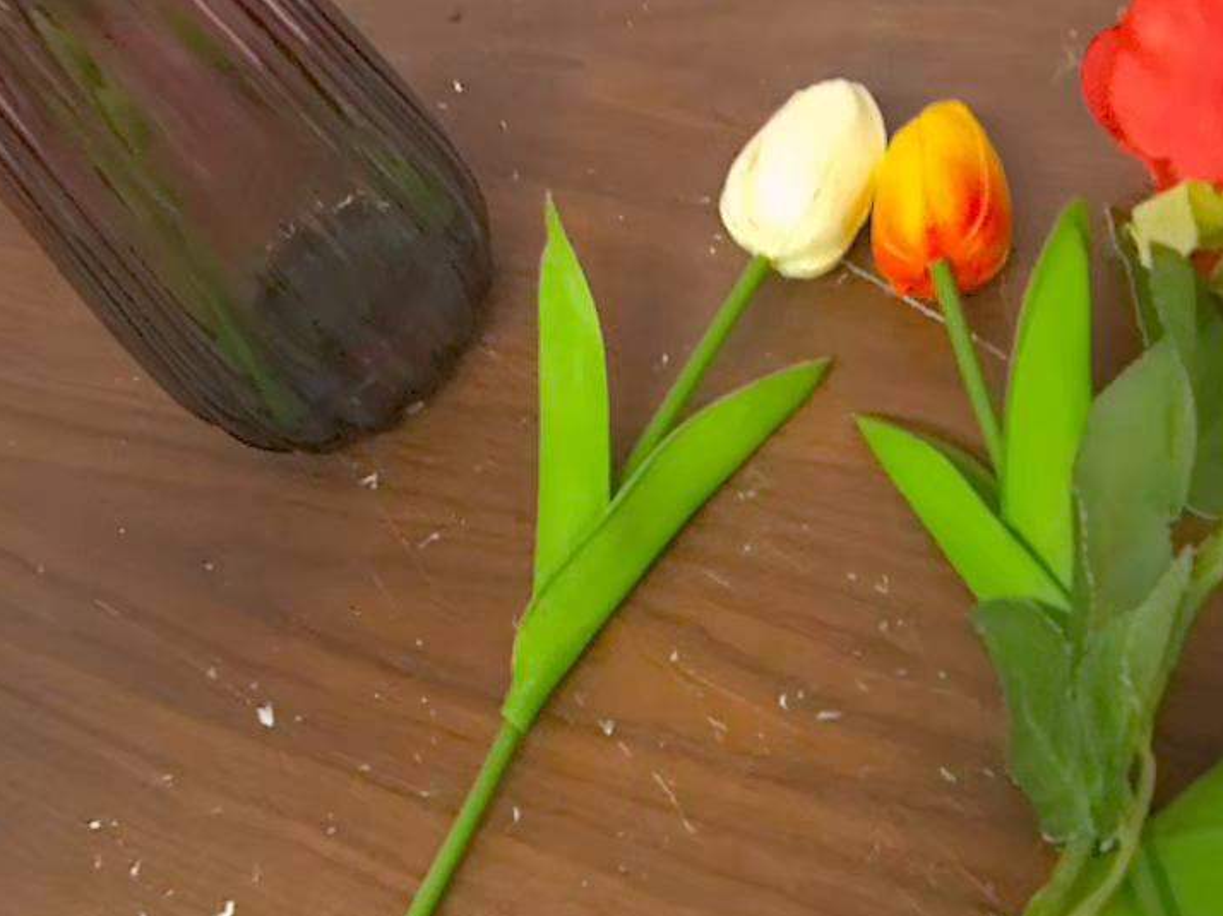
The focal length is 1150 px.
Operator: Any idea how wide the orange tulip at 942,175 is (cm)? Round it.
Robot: ~3 centimetres.
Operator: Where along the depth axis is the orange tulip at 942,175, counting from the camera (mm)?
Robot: ~275 millimetres.
